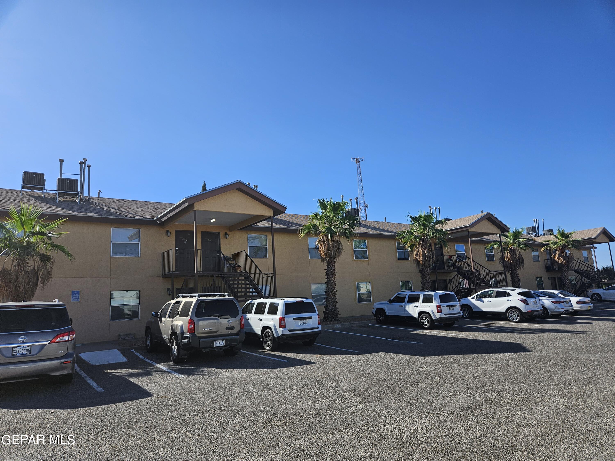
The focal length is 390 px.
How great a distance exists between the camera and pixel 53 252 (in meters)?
15.3

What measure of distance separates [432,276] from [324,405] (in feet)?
75.1

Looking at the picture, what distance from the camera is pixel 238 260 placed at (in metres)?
19.3

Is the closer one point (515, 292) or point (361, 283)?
point (515, 292)

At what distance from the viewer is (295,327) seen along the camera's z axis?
12039 mm

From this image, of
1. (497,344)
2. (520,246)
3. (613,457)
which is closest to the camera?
(613,457)

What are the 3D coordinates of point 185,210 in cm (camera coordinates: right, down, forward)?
(-511, -83, 1614)

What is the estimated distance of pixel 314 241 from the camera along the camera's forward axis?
891 inches

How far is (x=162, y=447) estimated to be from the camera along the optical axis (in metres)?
4.72

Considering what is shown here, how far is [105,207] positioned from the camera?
18.1 metres

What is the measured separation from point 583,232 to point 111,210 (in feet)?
134

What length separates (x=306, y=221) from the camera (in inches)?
979

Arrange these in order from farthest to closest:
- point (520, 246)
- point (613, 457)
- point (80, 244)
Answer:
point (520, 246), point (80, 244), point (613, 457)

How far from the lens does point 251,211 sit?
17000mm

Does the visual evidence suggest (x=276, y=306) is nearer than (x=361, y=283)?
Yes

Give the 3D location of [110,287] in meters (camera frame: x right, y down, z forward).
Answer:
(-8.32, 2.41, 16.30)

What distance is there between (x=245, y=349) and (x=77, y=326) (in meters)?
7.61

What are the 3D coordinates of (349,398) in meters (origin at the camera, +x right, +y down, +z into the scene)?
(0.73, 2.89, 6.65)

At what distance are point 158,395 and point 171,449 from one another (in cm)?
274

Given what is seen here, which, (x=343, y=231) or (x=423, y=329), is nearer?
(x=423, y=329)

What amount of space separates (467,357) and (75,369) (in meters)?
10.1

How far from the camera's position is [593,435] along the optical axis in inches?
190

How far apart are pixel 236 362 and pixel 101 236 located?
9.72 m
